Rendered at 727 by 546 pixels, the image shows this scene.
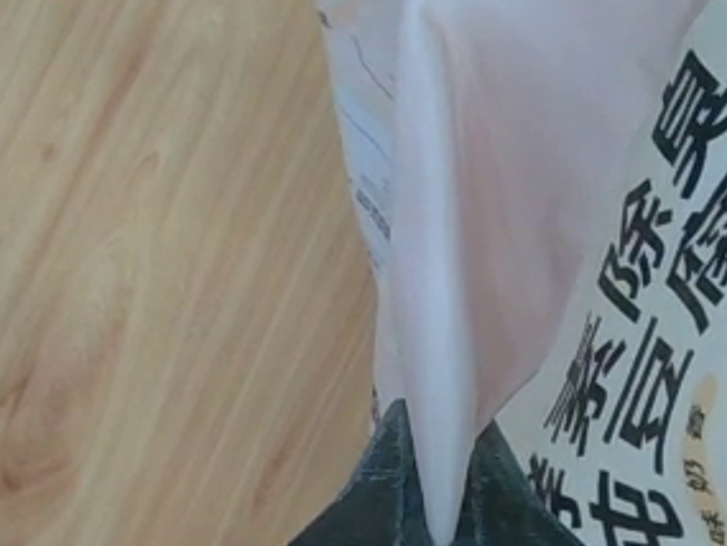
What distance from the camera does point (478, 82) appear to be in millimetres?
133

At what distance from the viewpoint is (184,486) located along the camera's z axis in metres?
0.437

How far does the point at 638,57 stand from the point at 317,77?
1.042 feet

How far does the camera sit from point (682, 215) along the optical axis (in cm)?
20.6

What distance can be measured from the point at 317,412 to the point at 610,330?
0.784 feet

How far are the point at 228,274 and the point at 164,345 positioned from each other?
3.9cm

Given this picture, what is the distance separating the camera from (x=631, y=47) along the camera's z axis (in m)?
0.151

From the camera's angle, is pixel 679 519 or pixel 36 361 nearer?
pixel 679 519

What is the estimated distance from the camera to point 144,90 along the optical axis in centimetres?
49.0

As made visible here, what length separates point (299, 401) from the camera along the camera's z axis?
0.429 metres

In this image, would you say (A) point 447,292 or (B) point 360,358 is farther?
(B) point 360,358

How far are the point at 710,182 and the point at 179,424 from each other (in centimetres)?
28.6

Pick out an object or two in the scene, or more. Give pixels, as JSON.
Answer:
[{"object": "pale pink printed plastic bag", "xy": [626, 187]}]

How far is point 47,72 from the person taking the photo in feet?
1.677

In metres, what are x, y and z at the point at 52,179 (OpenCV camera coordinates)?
(-0.135, -0.041, 0.496)

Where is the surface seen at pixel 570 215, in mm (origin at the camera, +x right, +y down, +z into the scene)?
(28, -8, 147)

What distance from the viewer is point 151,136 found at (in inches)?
19.02

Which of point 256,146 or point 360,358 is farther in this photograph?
point 256,146
